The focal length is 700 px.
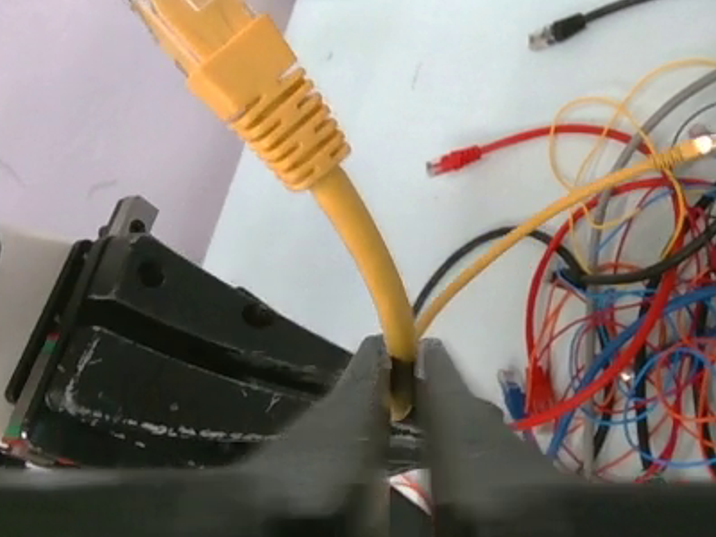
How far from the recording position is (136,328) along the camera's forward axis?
0.643ft

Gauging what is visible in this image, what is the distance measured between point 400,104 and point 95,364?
0.473 m

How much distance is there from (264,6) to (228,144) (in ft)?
0.533

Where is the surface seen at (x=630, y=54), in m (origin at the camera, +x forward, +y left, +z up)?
(0.449, -0.180, 0.141)

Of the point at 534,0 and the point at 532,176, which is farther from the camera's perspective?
the point at 534,0

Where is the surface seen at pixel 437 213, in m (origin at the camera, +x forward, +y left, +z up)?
(0.550, -0.063, 0.043)

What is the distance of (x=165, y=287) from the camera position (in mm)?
199

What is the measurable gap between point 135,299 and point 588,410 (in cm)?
13.3

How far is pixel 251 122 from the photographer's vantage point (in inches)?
4.47

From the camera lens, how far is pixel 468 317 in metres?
0.502

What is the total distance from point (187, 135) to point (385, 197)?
31.9cm

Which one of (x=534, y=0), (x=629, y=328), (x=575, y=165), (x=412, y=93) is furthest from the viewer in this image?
(x=412, y=93)

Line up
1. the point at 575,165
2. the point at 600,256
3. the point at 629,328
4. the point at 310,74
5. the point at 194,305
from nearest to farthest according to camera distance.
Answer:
the point at 194,305 → the point at 629,328 → the point at 600,256 → the point at 575,165 → the point at 310,74

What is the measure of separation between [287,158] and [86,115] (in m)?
0.698

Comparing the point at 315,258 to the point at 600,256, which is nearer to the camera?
the point at 600,256

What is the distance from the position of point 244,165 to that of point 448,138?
301 millimetres

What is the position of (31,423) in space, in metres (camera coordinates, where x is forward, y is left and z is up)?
(0.180, 0.081, -0.039)

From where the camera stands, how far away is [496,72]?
0.536 metres

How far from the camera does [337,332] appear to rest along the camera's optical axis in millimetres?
607

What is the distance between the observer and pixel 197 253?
858 mm

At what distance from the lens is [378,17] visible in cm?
66.6

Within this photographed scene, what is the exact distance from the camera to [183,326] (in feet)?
0.651

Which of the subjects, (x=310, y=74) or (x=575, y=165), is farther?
(x=310, y=74)
